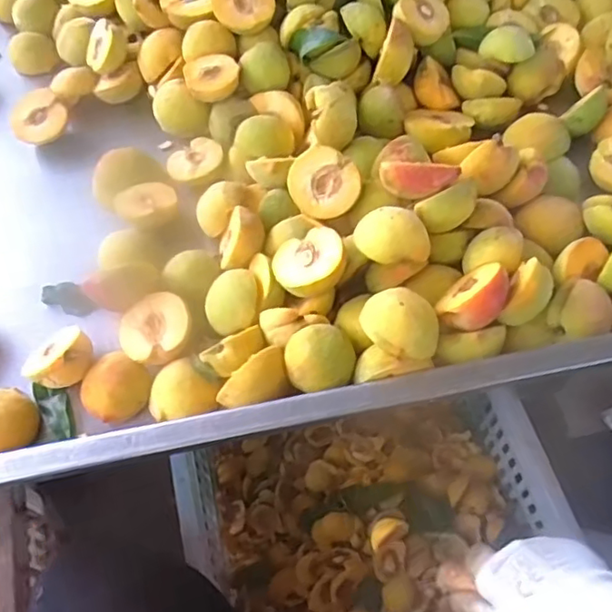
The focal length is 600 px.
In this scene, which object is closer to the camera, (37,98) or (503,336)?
(503,336)

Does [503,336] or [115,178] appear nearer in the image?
[503,336]

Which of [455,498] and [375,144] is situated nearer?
[375,144]

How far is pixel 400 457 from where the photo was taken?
0.67 metres

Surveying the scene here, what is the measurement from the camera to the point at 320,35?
571 mm

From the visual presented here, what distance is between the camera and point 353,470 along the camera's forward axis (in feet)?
2.18

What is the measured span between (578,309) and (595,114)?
0.23 m

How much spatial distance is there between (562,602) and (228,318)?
11.87 inches

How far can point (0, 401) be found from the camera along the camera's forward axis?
18.50 inches

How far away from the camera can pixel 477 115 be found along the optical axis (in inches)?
23.76

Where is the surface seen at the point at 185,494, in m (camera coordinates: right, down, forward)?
(-0.117, 0.183, 0.580)

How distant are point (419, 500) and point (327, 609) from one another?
0.14 m

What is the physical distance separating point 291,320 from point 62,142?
0.37m

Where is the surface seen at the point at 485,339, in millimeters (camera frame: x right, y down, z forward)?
(135, 25, 449)

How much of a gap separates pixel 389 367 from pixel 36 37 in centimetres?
58.4

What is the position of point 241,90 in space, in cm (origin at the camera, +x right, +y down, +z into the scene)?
(-6.4, -21.7, 60.0)

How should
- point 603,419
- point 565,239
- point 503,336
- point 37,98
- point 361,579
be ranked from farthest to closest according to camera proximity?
1. point 603,419
2. point 37,98
3. point 361,579
4. point 565,239
5. point 503,336

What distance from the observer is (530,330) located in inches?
18.44

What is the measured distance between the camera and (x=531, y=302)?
454 millimetres

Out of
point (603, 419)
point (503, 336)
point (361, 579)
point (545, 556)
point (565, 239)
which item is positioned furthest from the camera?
point (603, 419)

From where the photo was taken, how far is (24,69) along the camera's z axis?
705 millimetres

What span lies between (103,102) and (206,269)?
10.64 inches

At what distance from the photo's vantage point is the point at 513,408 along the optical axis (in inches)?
23.89
